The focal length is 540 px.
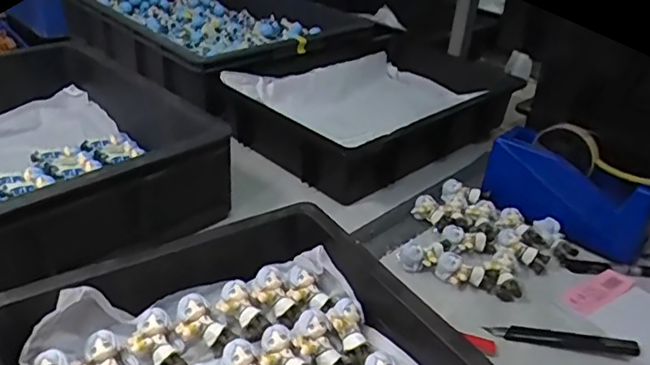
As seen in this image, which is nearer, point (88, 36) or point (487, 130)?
point (487, 130)

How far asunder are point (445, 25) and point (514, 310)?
0.608m

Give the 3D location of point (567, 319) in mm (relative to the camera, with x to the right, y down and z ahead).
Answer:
(236, 134, 521)

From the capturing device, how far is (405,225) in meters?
0.669

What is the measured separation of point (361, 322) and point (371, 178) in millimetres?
262

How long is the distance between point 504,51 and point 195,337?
0.635 metres

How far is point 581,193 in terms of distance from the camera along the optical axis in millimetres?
588

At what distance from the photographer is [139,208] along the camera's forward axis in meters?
0.567

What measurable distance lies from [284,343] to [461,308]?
0.197 m

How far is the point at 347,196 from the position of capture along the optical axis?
2.307ft

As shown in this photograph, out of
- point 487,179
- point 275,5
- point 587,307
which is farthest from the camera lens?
point 275,5

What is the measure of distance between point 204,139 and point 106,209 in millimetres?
125

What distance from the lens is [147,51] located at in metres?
0.906

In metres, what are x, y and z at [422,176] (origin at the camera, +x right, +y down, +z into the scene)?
(0.135, -0.008, 0.746)

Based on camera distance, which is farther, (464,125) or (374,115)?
(374,115)

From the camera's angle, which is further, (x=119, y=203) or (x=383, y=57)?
(x=383, y=57)

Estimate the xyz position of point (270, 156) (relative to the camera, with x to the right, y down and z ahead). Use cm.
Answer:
(-8.0, -3.9, 78.6)

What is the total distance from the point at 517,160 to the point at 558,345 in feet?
0.726

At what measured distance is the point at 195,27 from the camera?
105.3 cm

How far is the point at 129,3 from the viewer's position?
43.32 inches

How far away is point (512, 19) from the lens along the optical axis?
76.9 centimetres

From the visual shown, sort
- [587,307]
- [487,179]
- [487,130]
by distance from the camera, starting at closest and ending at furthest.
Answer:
[587,307], [487,179], [487,130]

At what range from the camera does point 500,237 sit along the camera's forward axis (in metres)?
0.612
